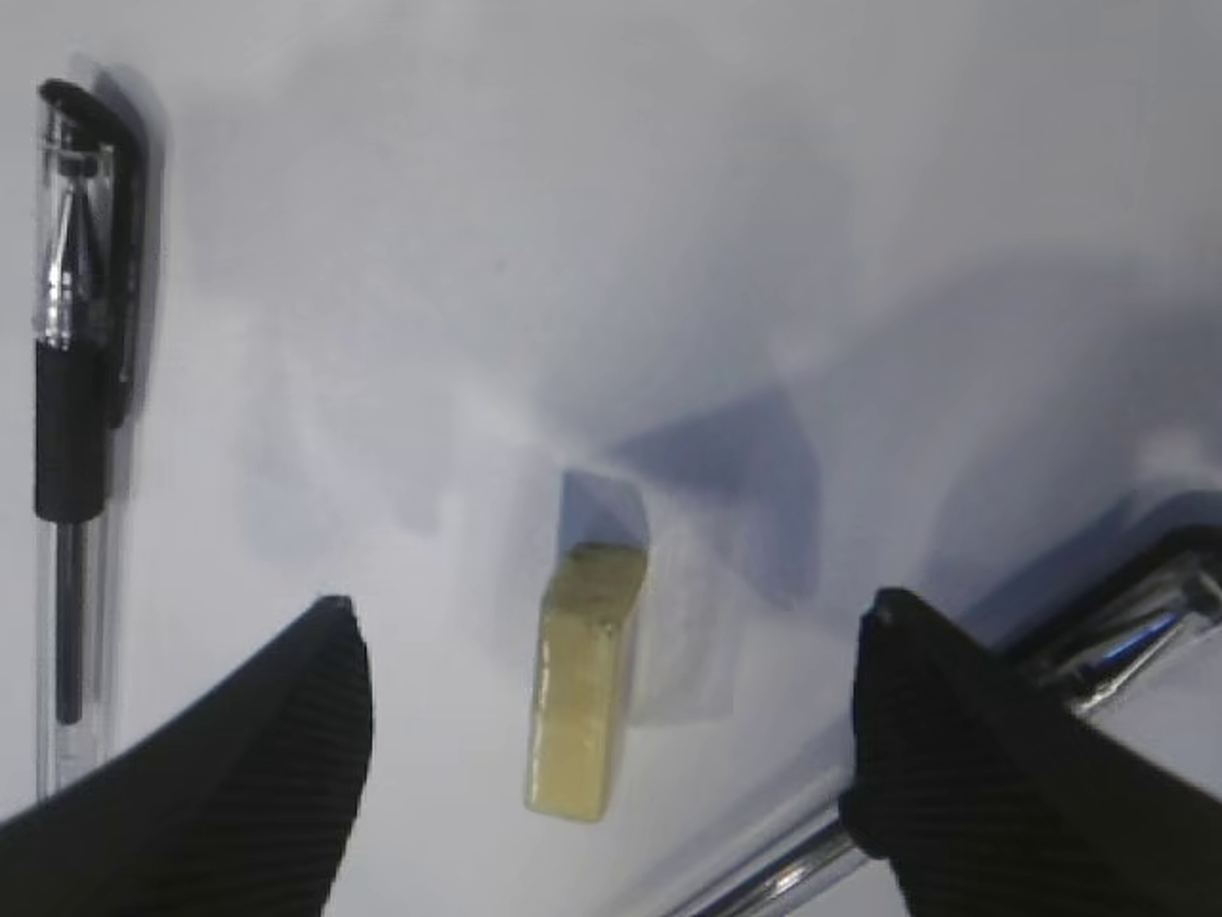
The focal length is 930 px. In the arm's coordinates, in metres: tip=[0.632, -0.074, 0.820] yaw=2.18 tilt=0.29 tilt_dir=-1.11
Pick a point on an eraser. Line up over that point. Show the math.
Eraser: pixel (579, 698)
Going straight down, the gripper lands at: (611, 606)
Error right in the image ≈ -0.004 m
Error up in the image ≈ -0.012 m
Image right, in the arm's axes = (cos(yaw), sin(yaw)) = (cos(2.18), sin(2.18)) = (-0.572, 0.820)
Image up, in the arm's axes = (-sin(yaw), cos(yaw)) = (-0.820, -0.572)
Move = error right × image right + error up × image up = -0.004 × (-0.572, 0.820) + (-0.012) × (-0.820, -0.572) = (0.012, 0.004) m
Goal = tip + move = (0.632, -0.074) + (0.012, 0.004) = (0.644, -0.070) m
Distance to move = √(0.012² + 0.004²) = 0.013 m
Lined up before the move (within 0.02 m)? 0.013 < 0.02, so yes
